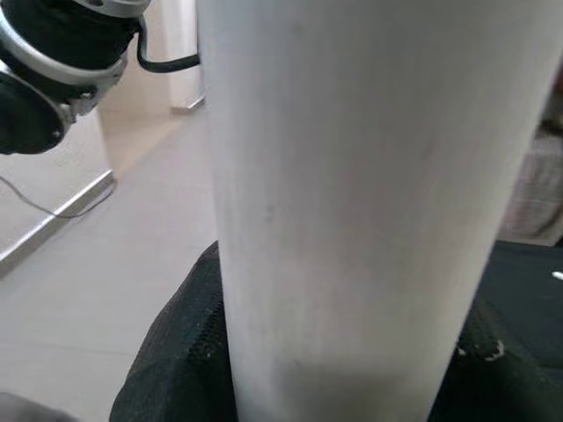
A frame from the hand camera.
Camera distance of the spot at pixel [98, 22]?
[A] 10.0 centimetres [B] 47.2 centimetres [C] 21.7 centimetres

[C] 21.7 centimetres

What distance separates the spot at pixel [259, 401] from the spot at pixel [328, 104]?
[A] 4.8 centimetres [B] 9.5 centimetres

[A] 4.8 centimetres

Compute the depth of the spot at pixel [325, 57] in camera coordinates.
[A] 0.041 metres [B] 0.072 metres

[A] 0.041 metres

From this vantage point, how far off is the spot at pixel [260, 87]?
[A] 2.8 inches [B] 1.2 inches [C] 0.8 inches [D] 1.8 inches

[D] 1.8 inches

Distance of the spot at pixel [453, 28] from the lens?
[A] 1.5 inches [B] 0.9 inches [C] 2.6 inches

[A] 1.5 inches

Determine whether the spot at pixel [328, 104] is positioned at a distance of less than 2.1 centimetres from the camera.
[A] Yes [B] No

[B] No

